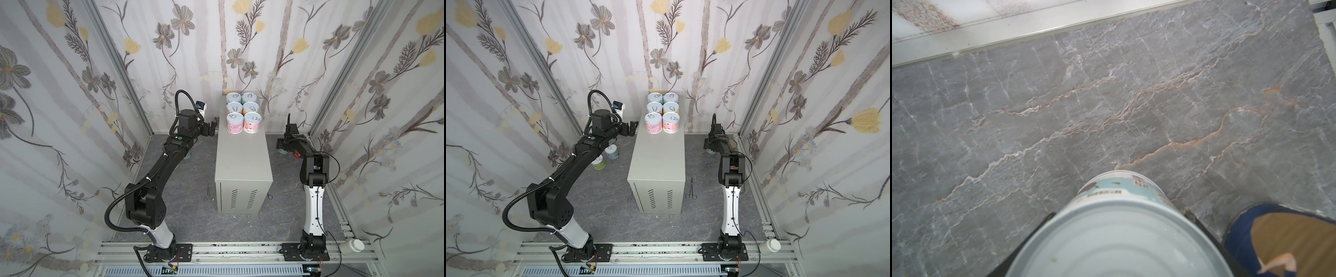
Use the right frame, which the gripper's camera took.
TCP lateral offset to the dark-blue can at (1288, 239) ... 3 in right.
